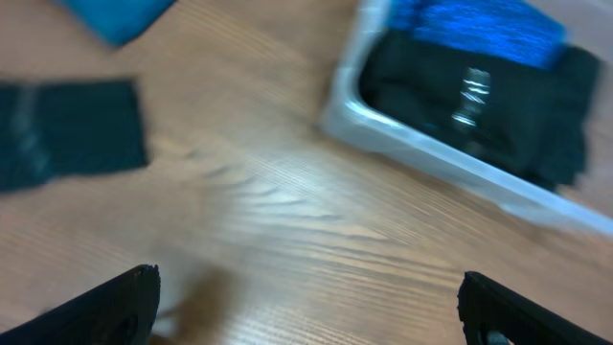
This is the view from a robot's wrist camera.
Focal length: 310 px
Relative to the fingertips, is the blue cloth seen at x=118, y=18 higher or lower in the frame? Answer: higher
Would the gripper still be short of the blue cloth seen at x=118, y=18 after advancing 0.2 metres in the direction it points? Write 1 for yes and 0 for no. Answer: 1
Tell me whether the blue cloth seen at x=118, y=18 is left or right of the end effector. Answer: left
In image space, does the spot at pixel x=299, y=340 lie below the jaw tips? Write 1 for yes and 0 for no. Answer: 1
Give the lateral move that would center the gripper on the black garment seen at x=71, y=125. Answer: left by 0.22 metres
